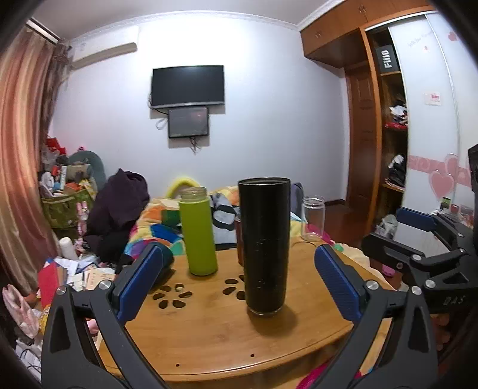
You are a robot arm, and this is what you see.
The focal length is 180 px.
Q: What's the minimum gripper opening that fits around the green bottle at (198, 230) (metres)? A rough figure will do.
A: My estimate is 0.06 m.
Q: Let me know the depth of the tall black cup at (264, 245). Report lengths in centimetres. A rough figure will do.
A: About 21 cm.
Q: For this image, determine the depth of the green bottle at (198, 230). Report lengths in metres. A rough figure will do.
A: About 0.34 m.
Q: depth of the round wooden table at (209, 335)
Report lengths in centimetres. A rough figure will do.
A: 20 cm from the camera.
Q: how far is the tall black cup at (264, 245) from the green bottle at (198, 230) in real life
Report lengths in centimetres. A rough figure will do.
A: ~17 cm
